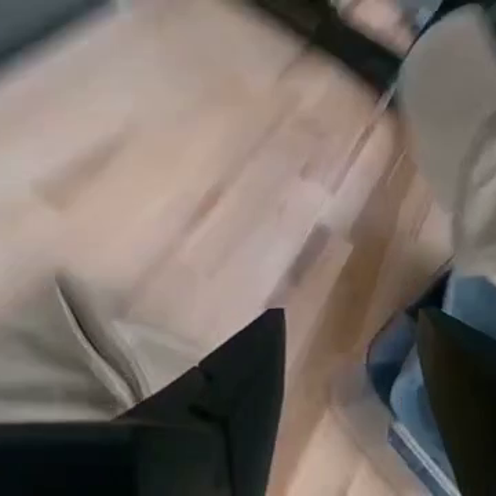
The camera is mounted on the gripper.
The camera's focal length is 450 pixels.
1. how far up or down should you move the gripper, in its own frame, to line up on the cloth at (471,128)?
1.1 inches up
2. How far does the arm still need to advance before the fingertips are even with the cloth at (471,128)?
8.1 inches
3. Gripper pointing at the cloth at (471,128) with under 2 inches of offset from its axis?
No
